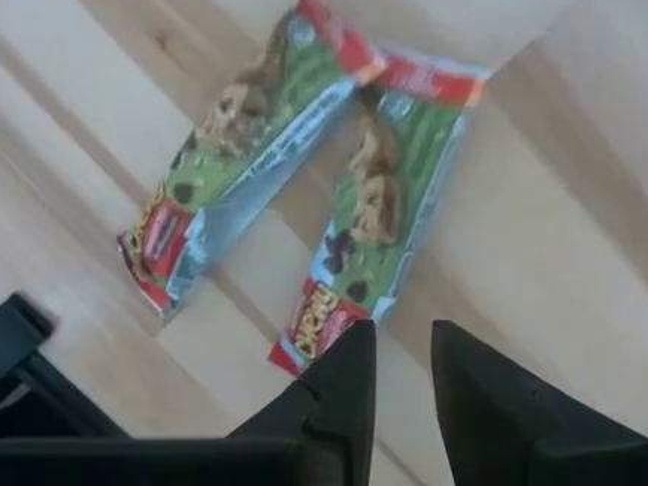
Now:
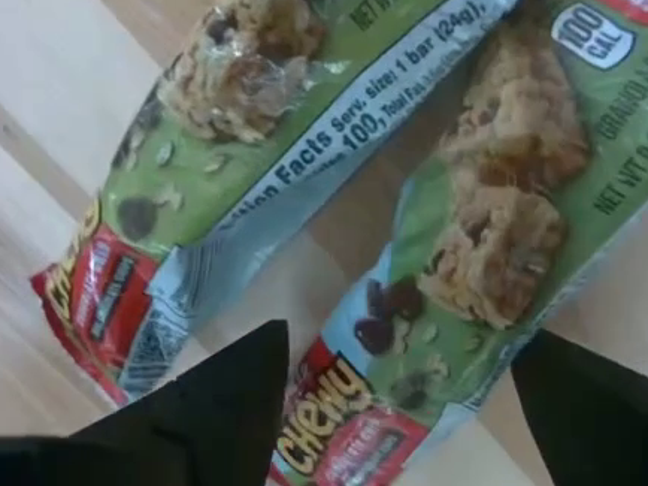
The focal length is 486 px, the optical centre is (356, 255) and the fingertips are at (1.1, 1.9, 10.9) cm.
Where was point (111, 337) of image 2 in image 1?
[163, 261]
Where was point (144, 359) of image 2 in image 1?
[180, 276]
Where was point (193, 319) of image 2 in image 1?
[207, 252]
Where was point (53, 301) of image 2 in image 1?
[129, 246]
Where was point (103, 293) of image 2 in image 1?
[161, 235]
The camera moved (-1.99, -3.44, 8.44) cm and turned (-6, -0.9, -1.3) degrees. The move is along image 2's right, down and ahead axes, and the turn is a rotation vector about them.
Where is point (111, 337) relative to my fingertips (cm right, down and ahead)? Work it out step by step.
In image 1: (163, 261)
Lens distortion: small
With the camera's turn undone = (163, 261) rotated by (6, 0.9, 1.3) degrees = (171, 206)
Shift in y = 206 − 337 = -131 px
Pixels from centre = 206 − 255 = -49 px
Depth = (focal length × move down − pixels from centre × move ahead) ÷ shift = (486 × (-3.44) − (-49) × 8.44) ÷ (-131) = (-1671.84 − (-413.56)) ÷ (-131) = -1258.28 ÷ (-131) = 9.6 cm
Right of the camera = (x − centre x) × depth ÷ focal length = (111 − 356) × 9.6 ÷ 486 = -4.8 cm
Down from the camera = (y − centre y) × depth ÷ focal length = (337 − 255) × 9.6 ÷ 486 = 1.6 cm
From the fingertips = (right, down, depth) − fingertips = (-4.8, 1.6, 9.6) − (1.1, 1.9, 10.9) = (-5.9, -0.3, -1.3) cm
Between the fingers? no
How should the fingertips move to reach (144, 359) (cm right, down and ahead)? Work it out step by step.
In image 1: (180, 276)
Lens distortion: small
With the camera's turn undone = (180, 276) rotated by (6, 0.9, 1.3) degrees = (189, 221)
Shift in y = 221 − 359 = -138 px
Pixels from centre = 221 − 255 = -34 px
Depth = (focal length × move down − pixels from centre × move ahead) ÷ shift = (486 × (-3.44) − (-34) × 8.44) ÷ (-138) = (-1671.84 − (-286.96)) ÷ (-138) = -1384.88 ÷ (-138) = 10.0 cm
Right of the camera = (x − centre x) × depth ÷ focal length = (144 − 356) × 10.0 ÷ 486 = -4.4 cm
Down from the camera = (y − centre y) × depth ÷ focal length = (359 − 255) × 10.0 ÷ 486 = 2.1 cm
From the fingertips = (right, down, depth) − fingertips = (-4.4, 2.1, 10.0) − (1.1, 1.9, 10.9) = (-5.5, 0.2, -0.9) cm
Between the fingers? no
